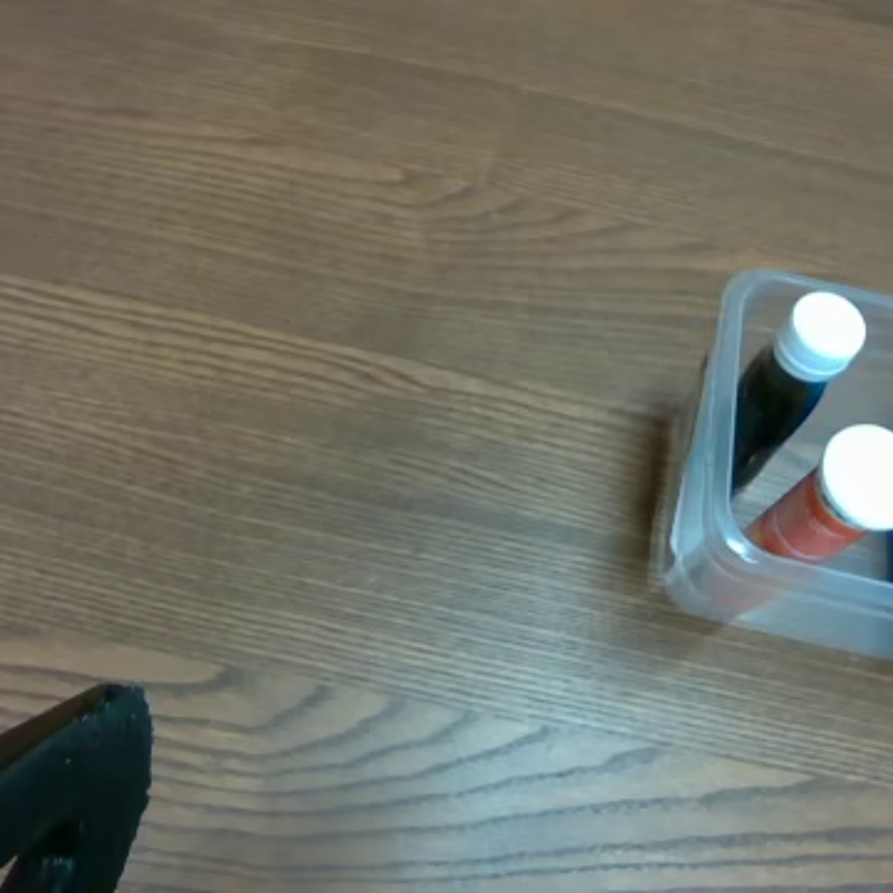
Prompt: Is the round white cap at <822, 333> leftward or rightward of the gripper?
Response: right

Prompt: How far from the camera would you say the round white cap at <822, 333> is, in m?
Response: 0.303

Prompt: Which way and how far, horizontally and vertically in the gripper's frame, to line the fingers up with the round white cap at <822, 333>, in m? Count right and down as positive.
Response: [0.110, 0.022]

